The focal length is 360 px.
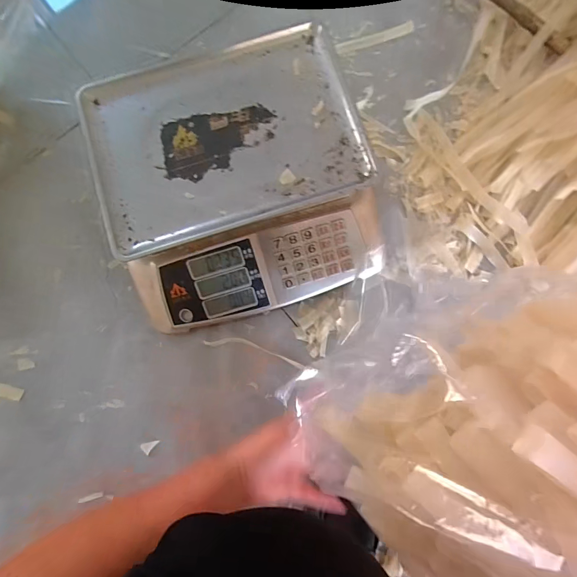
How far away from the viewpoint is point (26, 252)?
55.9 centimetres

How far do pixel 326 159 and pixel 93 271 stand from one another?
0.385 metres

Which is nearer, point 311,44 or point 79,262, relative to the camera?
point 311,44

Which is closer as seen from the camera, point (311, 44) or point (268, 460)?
point (268, 460)

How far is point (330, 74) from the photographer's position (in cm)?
45.9

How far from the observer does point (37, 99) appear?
59.0 cm

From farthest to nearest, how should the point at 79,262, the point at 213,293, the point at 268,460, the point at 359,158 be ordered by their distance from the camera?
1. the point at 79,262
2. the point at 213,293
3. the point at 359,158
4. the point at 268,460

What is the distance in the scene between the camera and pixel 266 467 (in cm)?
35.9

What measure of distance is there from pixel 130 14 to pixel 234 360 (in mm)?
595

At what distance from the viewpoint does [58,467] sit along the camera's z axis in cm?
51.2

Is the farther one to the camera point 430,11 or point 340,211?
point 430,11

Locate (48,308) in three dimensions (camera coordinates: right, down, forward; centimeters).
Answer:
(-36.3, 3.0, 54.4)

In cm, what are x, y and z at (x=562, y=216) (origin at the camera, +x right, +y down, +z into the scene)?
(41.0, -10.8, 53.9)

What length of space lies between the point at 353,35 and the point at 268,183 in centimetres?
34.6

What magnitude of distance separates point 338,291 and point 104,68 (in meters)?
0.556

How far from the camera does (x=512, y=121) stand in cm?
54.4

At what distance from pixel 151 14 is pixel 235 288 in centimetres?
50.6

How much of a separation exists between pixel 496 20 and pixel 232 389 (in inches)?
28.13

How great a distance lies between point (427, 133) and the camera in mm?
562

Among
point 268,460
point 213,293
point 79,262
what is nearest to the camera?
point 268,460

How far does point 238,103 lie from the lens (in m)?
0.473

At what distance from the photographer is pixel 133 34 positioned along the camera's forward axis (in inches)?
24.31

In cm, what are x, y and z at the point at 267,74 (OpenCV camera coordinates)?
(-2.7, -28.4, 47.9)
